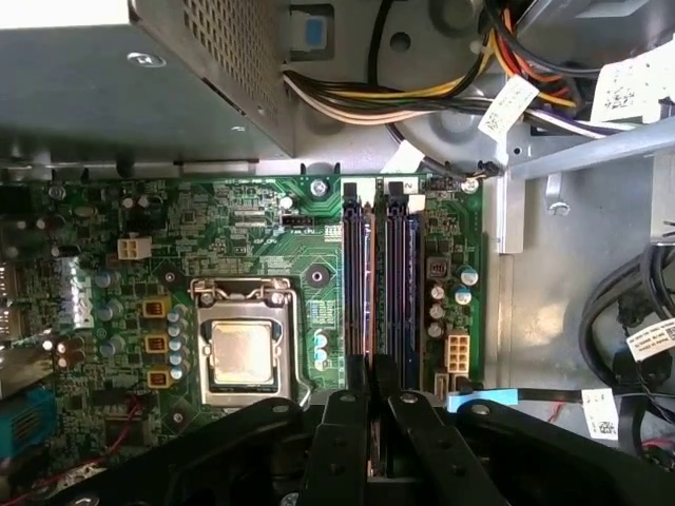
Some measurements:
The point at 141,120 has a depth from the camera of 4.8 inches.
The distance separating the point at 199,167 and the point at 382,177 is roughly 3.6 inches.
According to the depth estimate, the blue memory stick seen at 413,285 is 7.5 inches from the camera.
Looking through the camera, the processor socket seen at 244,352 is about 8.2 inches away.
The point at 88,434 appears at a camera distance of 8.8 inches.
